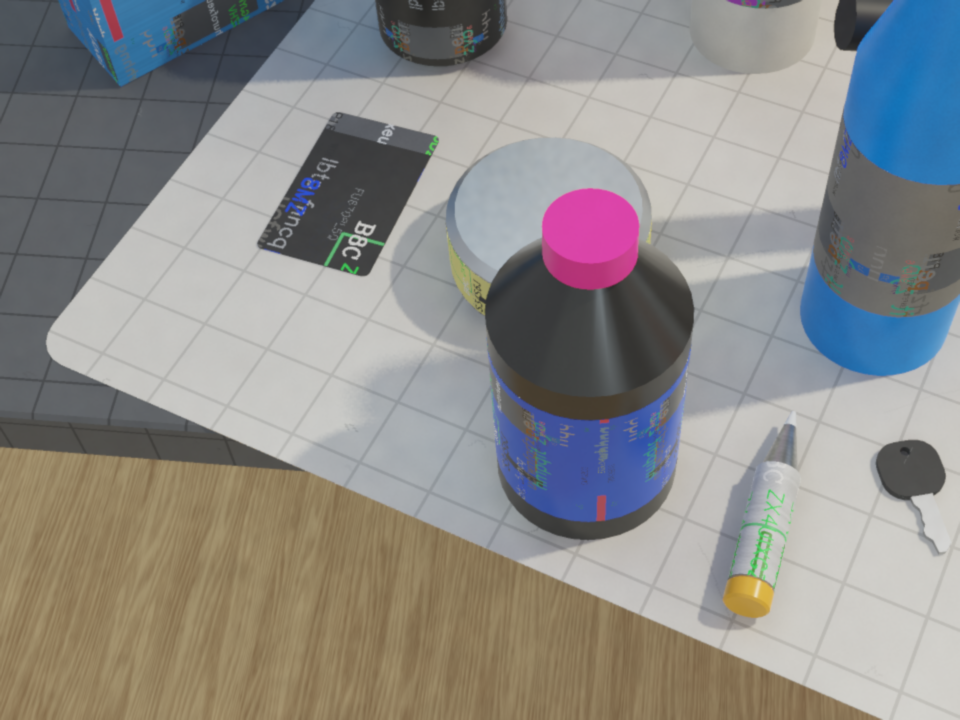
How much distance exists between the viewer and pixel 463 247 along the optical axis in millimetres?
576

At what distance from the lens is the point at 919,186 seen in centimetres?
47.9

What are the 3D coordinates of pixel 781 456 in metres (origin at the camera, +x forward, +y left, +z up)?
(0.535, -0.113, -0.036)

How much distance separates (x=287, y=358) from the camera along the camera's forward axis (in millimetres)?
591

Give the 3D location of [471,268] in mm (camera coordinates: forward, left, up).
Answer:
(573, 3, 37)

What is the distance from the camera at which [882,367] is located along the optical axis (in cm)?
56.6

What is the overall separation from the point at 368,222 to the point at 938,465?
0.260 meters

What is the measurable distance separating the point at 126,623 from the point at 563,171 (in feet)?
2.502

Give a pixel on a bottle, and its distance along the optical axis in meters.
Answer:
[588, 369], 0.452 meters

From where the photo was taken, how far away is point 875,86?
1.525 ft

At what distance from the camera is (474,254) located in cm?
57.2

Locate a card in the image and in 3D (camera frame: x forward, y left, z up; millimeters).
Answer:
(349,194), at (639, 59, 74)

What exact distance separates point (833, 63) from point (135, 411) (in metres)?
0.358

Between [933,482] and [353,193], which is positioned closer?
[933,482]

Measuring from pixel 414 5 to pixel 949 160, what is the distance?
10.78 inches

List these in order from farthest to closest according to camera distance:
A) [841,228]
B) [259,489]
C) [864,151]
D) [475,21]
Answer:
[259,489] → [475,21] → [841,228] → [864,151]

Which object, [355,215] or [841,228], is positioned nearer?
[841,228]

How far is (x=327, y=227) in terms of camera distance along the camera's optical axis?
2.063 ft

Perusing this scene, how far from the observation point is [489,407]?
1.877 feet
